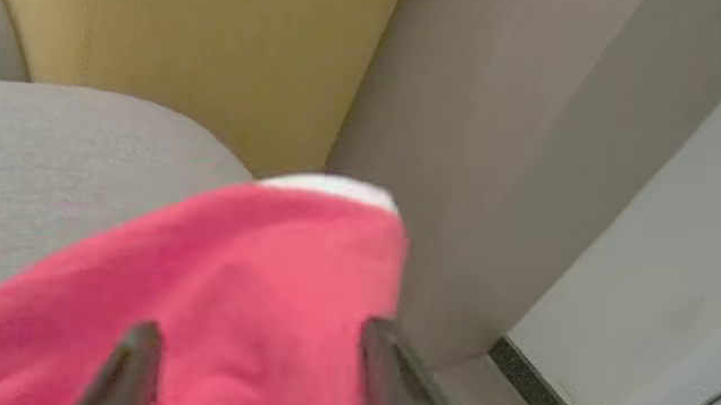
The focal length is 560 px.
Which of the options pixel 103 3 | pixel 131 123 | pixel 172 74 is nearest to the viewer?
pixel 131 123

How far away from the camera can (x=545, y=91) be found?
472 millimetres

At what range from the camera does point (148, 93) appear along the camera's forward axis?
1.484 ft

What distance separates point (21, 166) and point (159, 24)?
210 mm

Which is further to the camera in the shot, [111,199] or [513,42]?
[513,42]

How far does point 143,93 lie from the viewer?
1.481 feet

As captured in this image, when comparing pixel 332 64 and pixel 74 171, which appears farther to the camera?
pixel 332 64

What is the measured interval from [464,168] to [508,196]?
4.4 cm

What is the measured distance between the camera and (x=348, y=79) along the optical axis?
1.901ft

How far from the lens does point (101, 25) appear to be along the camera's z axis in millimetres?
420

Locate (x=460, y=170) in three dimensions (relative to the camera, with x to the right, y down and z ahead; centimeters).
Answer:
(8.7, -2.6, 53.6)

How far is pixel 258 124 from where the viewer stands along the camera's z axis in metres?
0.539

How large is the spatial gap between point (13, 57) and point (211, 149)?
0.782ft

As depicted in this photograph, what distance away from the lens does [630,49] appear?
45.6 centimetres

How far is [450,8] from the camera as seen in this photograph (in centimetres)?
52.4

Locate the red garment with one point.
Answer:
[252,259]

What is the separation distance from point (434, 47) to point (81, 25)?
11.77 inches

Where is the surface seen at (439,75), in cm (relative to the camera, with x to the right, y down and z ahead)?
(6.7, -11.0, 54.0)
